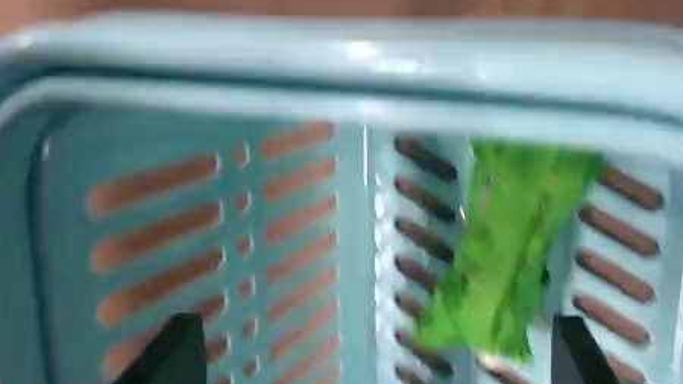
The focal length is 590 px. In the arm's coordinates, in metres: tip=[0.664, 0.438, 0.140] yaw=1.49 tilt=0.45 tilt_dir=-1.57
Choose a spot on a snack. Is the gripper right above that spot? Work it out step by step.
Snack: at (504, 240)
Spot straight below the gripper: (502, 210)
Offset right in the picture ≈ 0.001 m
Offset up in the picture ≈ -0.014 m
Picture right, in the arm's axes = (cos(yaw), sin(yaw)) = (cos(1.49), sin(1.49)) = (0.081, 0.997)
Picture up, in the arm's axes = (-sin(yaw), cos(yaw)) = (-0.997, 0.081)
Move = offset right × picture right + offset up × picture up = 0.001 × (0.081, 0.997) + (-0.014) × (-0.997, 0.081) = (0.014, 0.000) m
New position = tip + move = (0.664, 0.438) + (0.014, 0.000) = (0.678, 0.438) m
Distance to move = √(0.014² + 0.000²) = 0.014 m
Lined up (within 0.02 m)? 0.014 < 0.02, so yes
